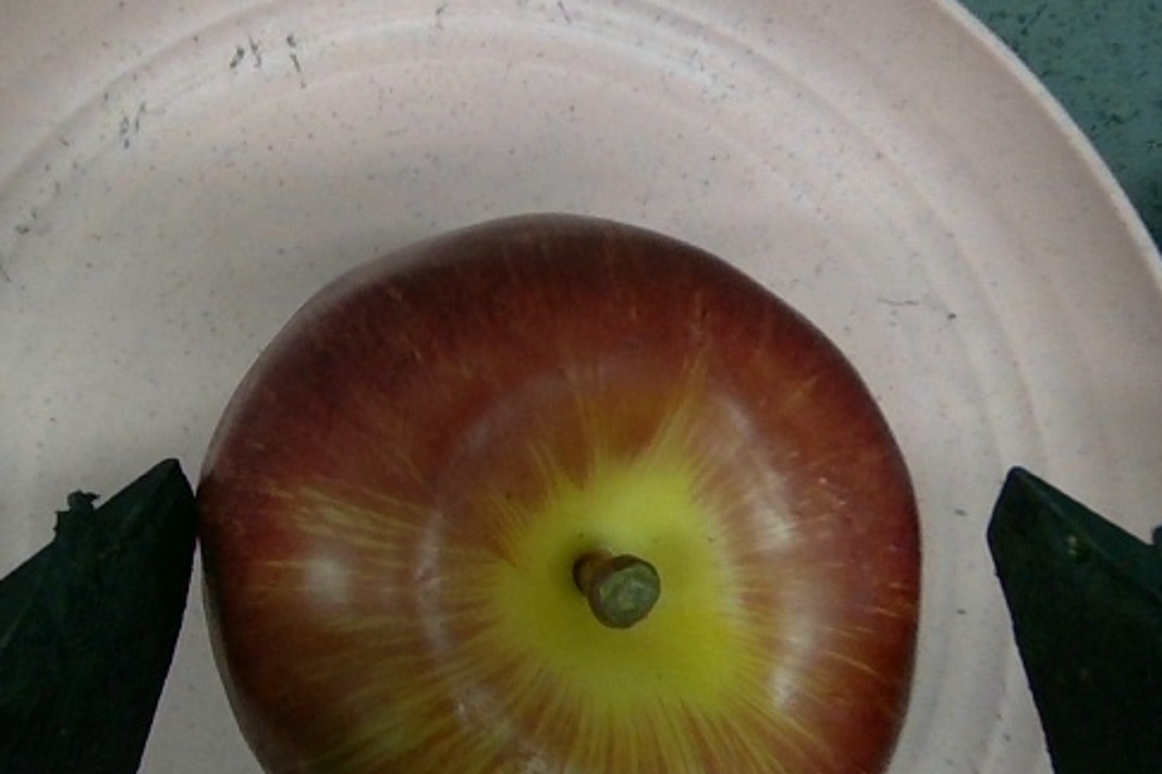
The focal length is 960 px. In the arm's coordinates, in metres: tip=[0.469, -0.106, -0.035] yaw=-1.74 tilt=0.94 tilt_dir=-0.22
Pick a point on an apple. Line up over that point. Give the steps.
Apple: at (558, 624)
Spot straight below the gripper: (592, 500)
Offset right in the picture ≈ -0.007 m
Offset up in the picture ≈ -0.014 m
Picture right, in the arm's axes = (cos(yaw), sin(yaw)) = (cos(-1.74), sin(-1.74)) = (-0.168, -0.986)
Picture up, in the arm's axes = (-sin(yaw), cos(yaw)) = (0.986, -0.168)
Move = offset right * picture right + offset up * picture up = -0.007 * (-0.168, -0.986) + (-0.014) * (0.986, -0.168) = (-0.013, 0.009) m
Goal = tip + move = (0.469, -0.106) + (-0.013, 0.009) = (0.456, -0.097) m
Distance to move = sqrt((-0.013)^2 + 0.009^2) = 0.016 m
Lined up before the move (within 0.02 m)? 0.016 < 0.02, so yes
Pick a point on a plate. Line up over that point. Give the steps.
Plate: at (450, 27)
Spot straight below the gripper: (592, 500)
Offset right in the picture ≈ -0.016 m
Offset up in the picture ≈ 0.090 m
Picture right, in the arm's axes = (cos(yaw), sin(yaw)) = (cos(-1.74), sin(-1.74)) = (-0.168, -0.986)
Picture up, in the arm's axes = (-sin(yaw), cos(yaw)) = (0.986, -0.168)
Move = offset right * picture right + offset up * picture up = -0.016 * (-0.168, -0.986) + 0.090 * (0.986, -0.168) = (0.091, 0.001) m
Goal = tip + move = (0.469, -0.106) + (0.091, 0.001) = (0.560, -0.105) m
Distance to move = sqrt(0.091^2 + 0.001^2) = 0.091 m
Lined up before the move (within 0.02 m)? 0.091 >= 0.02, so no
